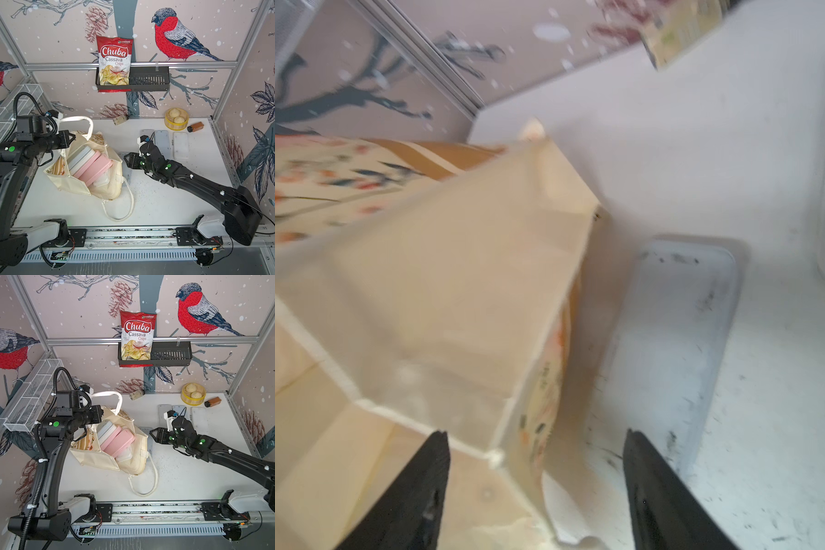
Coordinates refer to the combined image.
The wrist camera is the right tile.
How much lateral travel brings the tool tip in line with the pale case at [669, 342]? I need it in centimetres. right 11.0
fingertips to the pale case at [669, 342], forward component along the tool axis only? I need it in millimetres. 145
